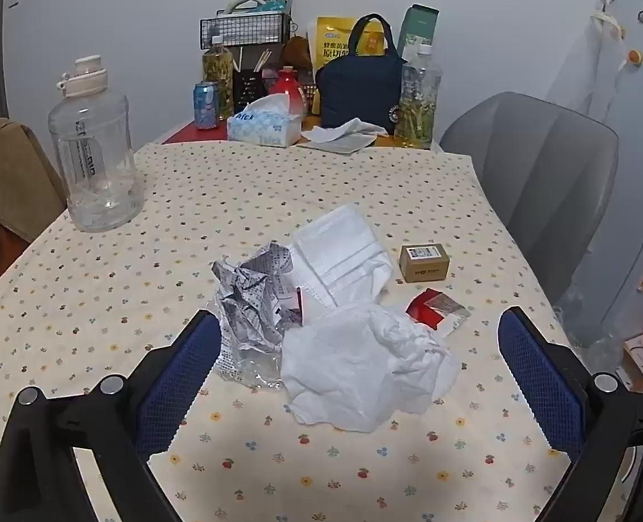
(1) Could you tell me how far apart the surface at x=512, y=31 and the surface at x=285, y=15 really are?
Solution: 76.8 cm
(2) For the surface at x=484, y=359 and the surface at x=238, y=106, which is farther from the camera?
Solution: the surface at x=238, y=106
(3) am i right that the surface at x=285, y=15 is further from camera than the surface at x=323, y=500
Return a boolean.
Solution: true
